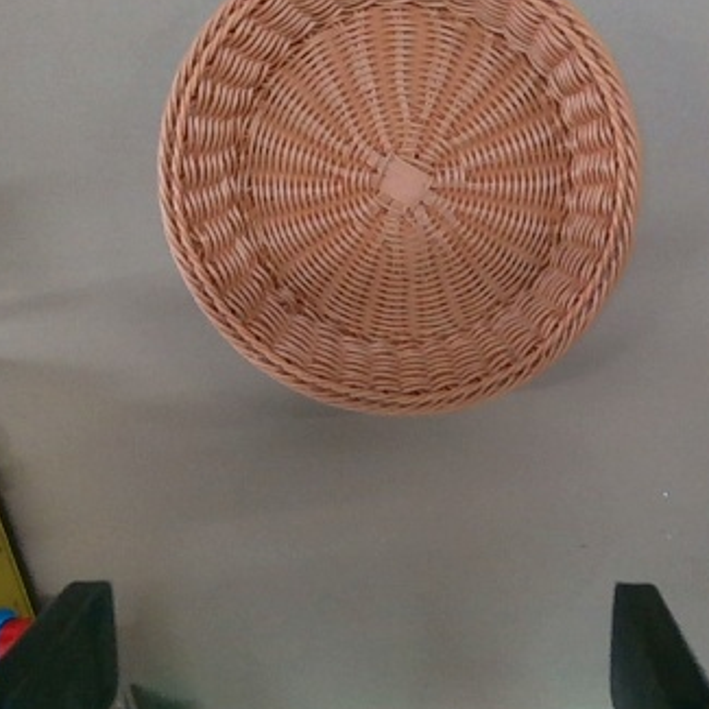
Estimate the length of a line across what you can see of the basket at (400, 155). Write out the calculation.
Physical span ≈ 28.7 cm
Opposite edges: (160, 172), (635, 172)
Span in pixels = 635 - 160 = 475 px
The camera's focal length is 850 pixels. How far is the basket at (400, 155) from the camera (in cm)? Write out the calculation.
Distance from the camera = focal length × physical span / span in pixels = 850 × 28.7 / 475 = 51.4 cm
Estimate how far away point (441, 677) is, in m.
0.677
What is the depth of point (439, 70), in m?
0.534
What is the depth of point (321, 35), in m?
0.531
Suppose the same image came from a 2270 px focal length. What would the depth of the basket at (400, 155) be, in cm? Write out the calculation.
Distance from the camera = focal length × physical span / span in pixels = 2270 × 28.7 / 475 = 137.2 cm
